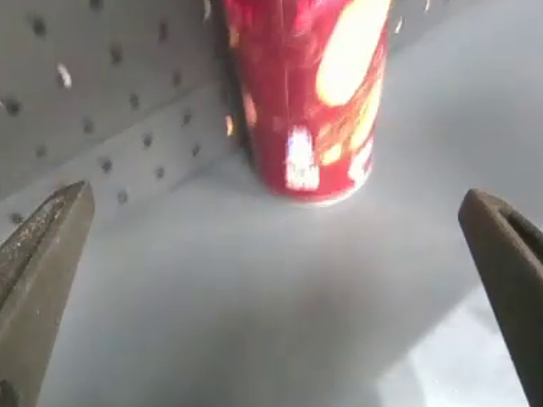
| camera depth of pixel (306,151) (metres) | 0.225 |
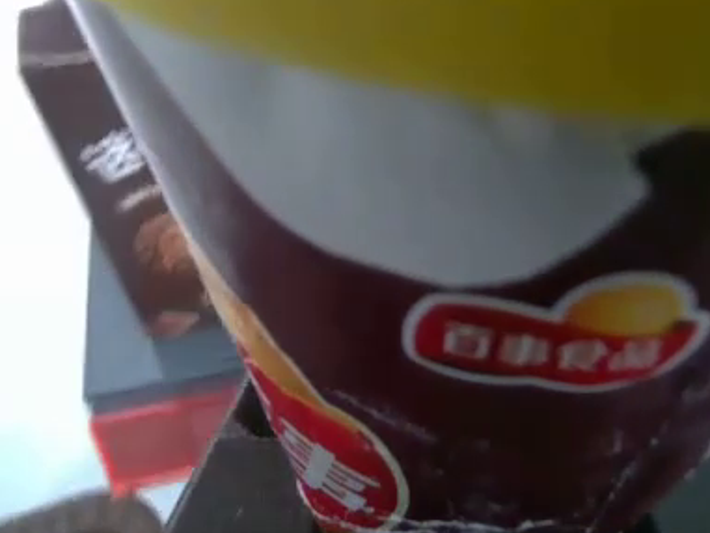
| camera depth of pixel (95,90) (metres) | 0.153 |
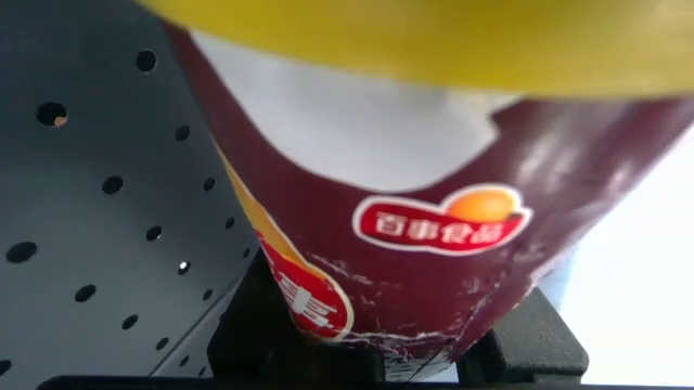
| camera depth of pixel (628,321) (metres) | 0.206 |
